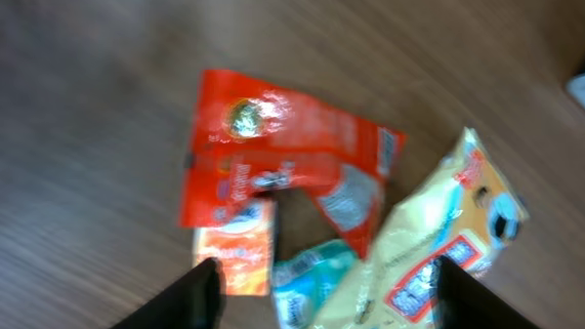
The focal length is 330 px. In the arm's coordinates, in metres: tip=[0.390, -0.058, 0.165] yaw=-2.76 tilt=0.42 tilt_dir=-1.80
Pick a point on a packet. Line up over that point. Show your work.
Packet: at (238, 243)
Going straight down, the gripper lands at: (281, 190)
Error right in the image ≈ -0.027 m
Error up in the image ≈ -0.044 m
Image right, in the arm's axes = (cos(yaw), sin(yaw)) = (cos(-2.76), sin(-2.76)) = (-0.928, -0.372)
Image up, in the arm's axes = (-sin(yaw), cos(yaw)) = (0.372, -0.928)
Move = error right × image right + error up × image up = -0.027 × (-0.928, -0.372) + (-0.044) × (0.372, -0.928) = (0.009, 0.051) m
Goal = tip + move = (0.390, -0.058) + (0.009, 0.051) = (0.399, -0.007) m
Length of the move = √(0.009² + 0.051²) = 0.052 m
Already lined up (within 0.02 m)? 0.052 ≥ 0.02, so no
